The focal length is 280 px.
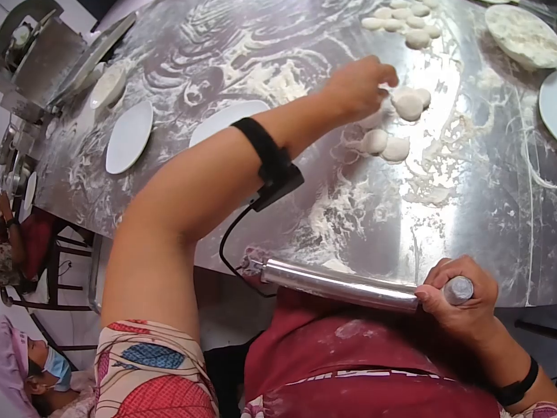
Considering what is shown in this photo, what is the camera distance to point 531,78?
30.1cm

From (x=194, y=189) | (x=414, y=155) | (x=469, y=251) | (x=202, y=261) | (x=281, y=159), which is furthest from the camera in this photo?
(x=202, y=261)

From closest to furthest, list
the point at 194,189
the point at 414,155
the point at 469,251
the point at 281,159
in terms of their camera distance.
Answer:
the point at 194,189 < the point at 281,159 < the point at 469,251 < the point at 414,155

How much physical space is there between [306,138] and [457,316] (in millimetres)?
236

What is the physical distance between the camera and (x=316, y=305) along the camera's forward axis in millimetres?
410

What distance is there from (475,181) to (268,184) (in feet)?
0.94

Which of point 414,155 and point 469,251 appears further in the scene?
point 414,155

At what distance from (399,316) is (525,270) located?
0.684ft

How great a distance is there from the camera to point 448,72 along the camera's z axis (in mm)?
362

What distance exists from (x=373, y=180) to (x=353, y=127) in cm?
9.3

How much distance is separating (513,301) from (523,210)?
0.442 feet

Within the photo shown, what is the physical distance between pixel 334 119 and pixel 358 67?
8.7cm

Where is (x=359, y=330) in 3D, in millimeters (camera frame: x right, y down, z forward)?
(105, 170, 343)

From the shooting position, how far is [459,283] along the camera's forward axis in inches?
7.97

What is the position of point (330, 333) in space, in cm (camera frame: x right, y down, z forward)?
(7.0, 18.1, 36.7)

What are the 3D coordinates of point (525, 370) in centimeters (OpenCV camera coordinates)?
(28.2, 20.3, 18.5)

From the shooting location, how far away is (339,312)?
388 millimetres

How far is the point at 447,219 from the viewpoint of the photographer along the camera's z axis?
1.054ft

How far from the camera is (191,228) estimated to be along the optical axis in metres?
0.22

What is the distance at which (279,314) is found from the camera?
463mm

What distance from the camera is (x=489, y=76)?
0.33 meters

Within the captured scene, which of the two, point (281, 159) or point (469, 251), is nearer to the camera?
point (281, 159)

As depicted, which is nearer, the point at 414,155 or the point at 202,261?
the point at 414,155
